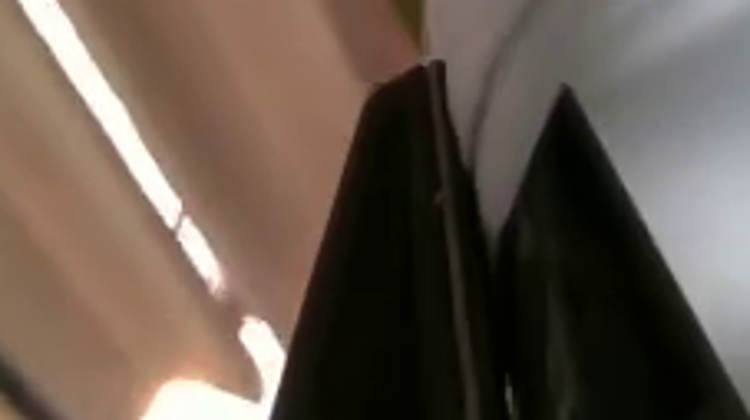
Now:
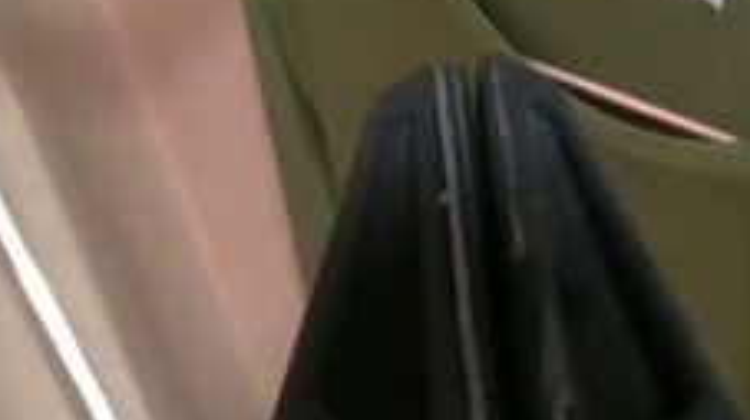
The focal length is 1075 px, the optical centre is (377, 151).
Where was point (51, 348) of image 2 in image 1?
[30, 9]
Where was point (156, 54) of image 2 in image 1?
out of view
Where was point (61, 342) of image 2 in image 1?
[39, 2]
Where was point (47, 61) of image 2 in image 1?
out of view
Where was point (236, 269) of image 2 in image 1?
out of view
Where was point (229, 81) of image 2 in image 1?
out of view
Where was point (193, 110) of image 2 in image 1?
out of view
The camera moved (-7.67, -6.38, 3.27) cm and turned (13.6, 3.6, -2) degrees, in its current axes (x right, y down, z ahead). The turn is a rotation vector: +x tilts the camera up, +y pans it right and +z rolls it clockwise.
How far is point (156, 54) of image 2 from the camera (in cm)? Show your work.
Same point in image 1: out of view, so can't triangulate
Estimated depth ≈ 70.6 cm
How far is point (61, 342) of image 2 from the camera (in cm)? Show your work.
Same point in image 1: (39, 2)
Lens distortion: small
With the camera's turn undone = (39, 2) rotated by (-13.6, -3.6, 2) degrees = (-34, 245)
Shift in y = 245 − 342 = -97 px
Pixels from centre = 245 − 151 = 94 px
Depth = (focal length × move down − pixels from centre × move ahead) ÷ shift = (1075 × (-6.38) − 94 × 3.27) ÷ (-97) = (-6858.5 − 307.38) ÷ (-97) = -7165.88 ÷ (-97) = 73.9 cm
